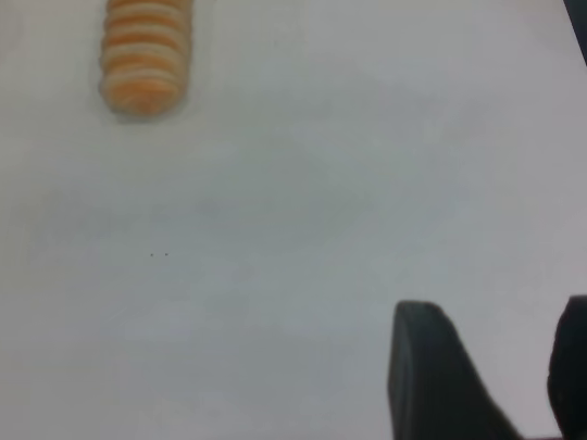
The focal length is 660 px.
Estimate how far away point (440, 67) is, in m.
0.51
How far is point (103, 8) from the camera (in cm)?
53.5
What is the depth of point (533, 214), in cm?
46.0
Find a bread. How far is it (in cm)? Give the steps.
Pixel: (146, 46)
Endpoints: (104, 28), (190, 30)
Size in pixels = sqrt((190 - 104)^2 + (30 - 28)^2) = 86 px
Real size: about 6.3 cm
Distance = focal length * real size / size in pixels = 660 * 6.3 / 86 = 48.3 cm
